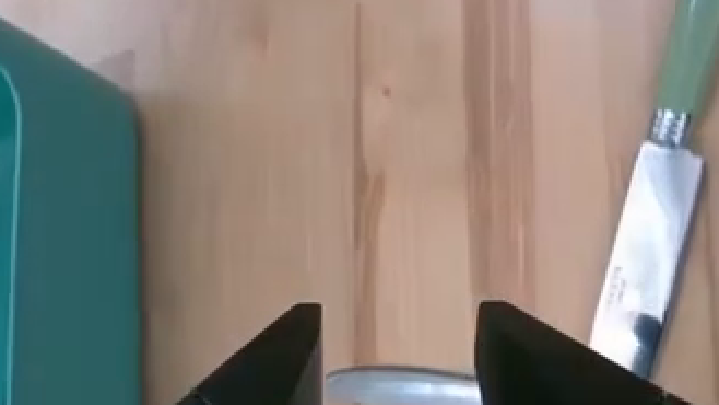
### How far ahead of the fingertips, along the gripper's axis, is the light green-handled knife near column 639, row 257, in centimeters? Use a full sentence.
Along where the gripper points, the separation between its tips and the light green-handled knife near column 639, row 257 is 9.5 cm.

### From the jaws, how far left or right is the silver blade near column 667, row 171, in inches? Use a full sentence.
The off-center distance of the silver blade near column 667, row 171 from the gripper centerline is 3.4 in to the right.

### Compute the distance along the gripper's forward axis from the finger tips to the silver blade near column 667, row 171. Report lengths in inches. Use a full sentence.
In the pointing direction, the distance still to close between the jaws and the silver blade near column 667, row 171 is 4.0 in.

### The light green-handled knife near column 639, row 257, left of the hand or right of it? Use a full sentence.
The side of the gripper that the light green-handled knife near column 639, row 257 is on is the right.

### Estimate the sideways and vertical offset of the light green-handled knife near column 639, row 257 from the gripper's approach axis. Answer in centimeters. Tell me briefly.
Move 8.0 cm to the right and 2.5 cm down.

